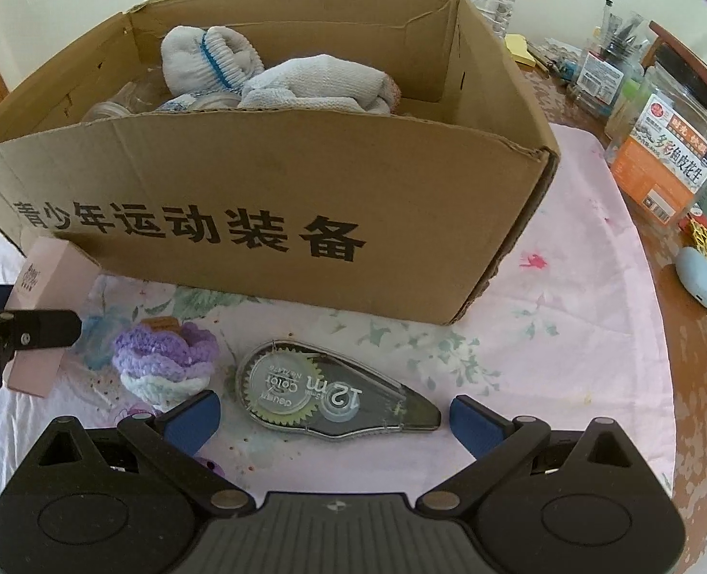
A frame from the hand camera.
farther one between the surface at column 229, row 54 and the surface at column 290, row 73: The surface at column 229, row 54.
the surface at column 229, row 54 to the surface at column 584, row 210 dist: 29 centimeters.
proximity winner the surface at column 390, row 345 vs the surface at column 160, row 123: The surface at column 160, row 123.
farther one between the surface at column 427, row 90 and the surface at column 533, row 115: The surface at column 427, row 90.
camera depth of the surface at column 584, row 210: 22 centimeters.
